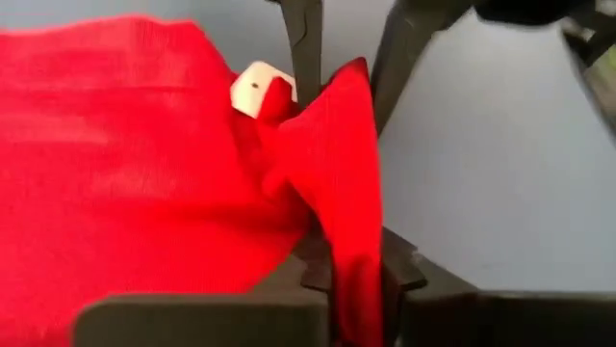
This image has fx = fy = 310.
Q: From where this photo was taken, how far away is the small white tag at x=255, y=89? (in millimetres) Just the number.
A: 139
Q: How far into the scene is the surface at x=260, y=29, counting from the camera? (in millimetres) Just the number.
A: 171
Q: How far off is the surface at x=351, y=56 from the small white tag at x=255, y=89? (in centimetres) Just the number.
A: 6.8
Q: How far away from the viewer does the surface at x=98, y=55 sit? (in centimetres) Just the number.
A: 13.2
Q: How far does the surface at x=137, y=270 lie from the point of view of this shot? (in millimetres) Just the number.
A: 101
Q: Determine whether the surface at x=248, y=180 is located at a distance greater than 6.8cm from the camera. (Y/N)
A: Y
